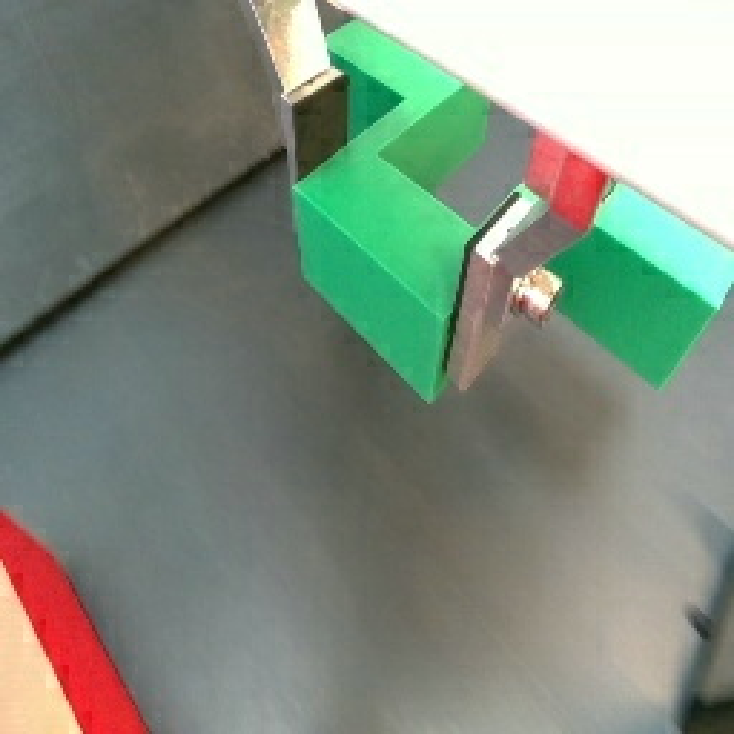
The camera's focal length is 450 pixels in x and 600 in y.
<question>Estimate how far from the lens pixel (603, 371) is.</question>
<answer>216 millimeters</answer>
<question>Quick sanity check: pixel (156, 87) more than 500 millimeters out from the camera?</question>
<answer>no</answer>
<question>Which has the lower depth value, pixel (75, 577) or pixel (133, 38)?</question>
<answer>pixel (75, 577)</answer>
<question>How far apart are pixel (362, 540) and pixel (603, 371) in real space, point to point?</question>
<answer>133 millimeters</answer>
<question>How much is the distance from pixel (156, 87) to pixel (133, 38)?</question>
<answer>19 millimeters</answer>
